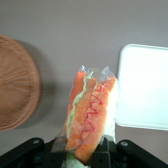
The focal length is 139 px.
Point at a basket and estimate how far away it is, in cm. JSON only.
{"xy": [4, 82], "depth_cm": 43.7}
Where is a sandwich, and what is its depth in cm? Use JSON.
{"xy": [90, 114], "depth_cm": 12.2}
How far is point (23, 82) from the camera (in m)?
0.436
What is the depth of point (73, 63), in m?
0.444
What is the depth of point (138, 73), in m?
0.442
